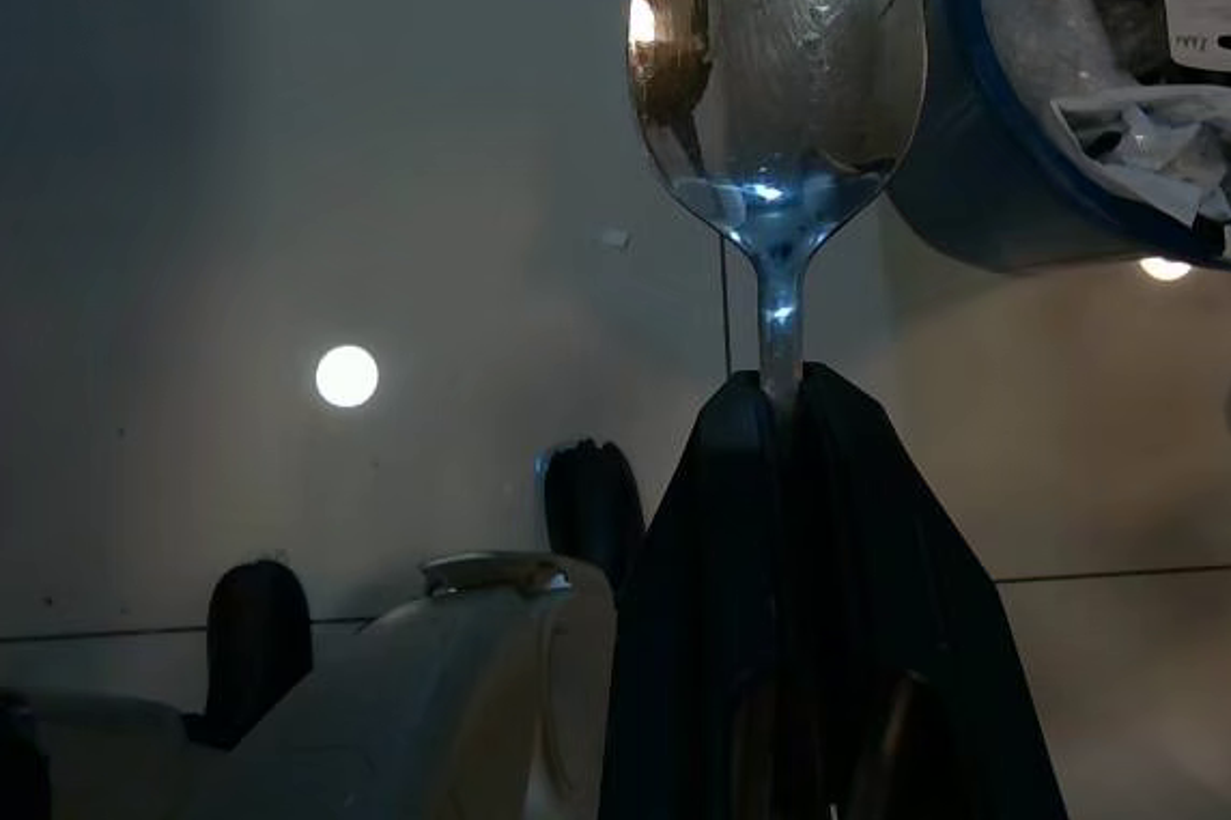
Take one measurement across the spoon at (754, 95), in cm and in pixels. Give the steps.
Physical size ≈ 4.1 cm
Endpoints: (631, 95), (922, 95)
Apparent size = 922 - 631 = 291 px
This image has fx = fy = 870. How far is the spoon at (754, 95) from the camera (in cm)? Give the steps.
Depth = focal length × physical size / apparent size = 870 × 4.1 / 291 = 12.3 cm
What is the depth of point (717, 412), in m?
0.096
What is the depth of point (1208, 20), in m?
0.399
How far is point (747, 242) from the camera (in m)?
0.121
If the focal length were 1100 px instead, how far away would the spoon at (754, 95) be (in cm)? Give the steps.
Depth = focal length × physical size / apparent size = 1100 × 4.1 / 291 = 15.5 cm
